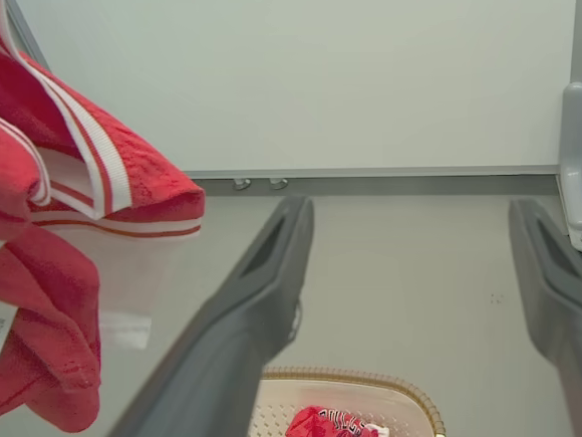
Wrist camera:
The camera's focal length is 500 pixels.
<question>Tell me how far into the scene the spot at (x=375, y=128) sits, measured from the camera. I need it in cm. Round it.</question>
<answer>87cm.</answer>
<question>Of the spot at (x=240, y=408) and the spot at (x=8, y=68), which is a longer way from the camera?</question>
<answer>The spot at (x=8, y=68).</answer>
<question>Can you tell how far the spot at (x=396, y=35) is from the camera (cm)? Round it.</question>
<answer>75cm.</answer>
